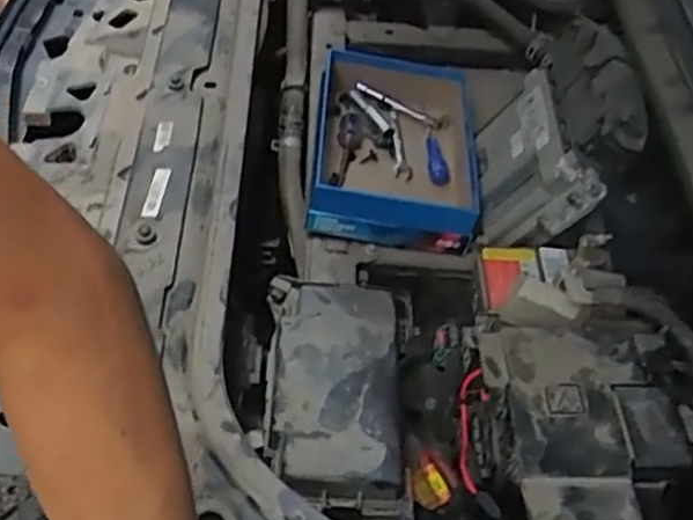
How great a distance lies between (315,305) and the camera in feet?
2.208

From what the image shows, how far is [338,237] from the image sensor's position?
779mm

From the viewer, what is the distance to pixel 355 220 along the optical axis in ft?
2.478

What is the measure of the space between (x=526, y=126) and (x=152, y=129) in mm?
372

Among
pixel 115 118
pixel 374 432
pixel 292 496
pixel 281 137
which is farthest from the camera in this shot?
pixel 281 137

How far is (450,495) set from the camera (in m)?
0.672

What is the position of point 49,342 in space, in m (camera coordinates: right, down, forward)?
(-0.116, 0.032, 0.285)

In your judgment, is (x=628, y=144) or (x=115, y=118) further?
(x=115, y=118)

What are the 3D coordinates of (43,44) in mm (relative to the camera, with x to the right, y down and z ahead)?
(-403, -284, 986)

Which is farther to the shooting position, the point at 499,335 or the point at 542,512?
the point at 499,335

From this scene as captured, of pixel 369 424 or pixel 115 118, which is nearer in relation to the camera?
pixel 369 424

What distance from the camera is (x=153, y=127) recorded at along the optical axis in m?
0.748

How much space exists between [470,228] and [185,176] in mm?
285

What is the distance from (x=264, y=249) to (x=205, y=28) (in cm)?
25.5

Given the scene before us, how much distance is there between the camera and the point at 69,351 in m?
0.291

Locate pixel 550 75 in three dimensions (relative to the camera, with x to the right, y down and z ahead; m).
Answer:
(0.192, -0.174, 0.731)

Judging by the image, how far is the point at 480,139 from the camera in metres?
0.805

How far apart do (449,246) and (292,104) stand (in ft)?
0.918

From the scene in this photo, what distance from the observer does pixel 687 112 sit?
612 mm

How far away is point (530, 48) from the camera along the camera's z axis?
937 millimetres

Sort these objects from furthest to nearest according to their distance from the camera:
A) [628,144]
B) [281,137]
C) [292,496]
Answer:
1. [281,137]
2. [628,144]
3. [292,496]

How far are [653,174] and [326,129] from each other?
351 mm

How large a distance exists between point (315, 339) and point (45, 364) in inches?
14.85
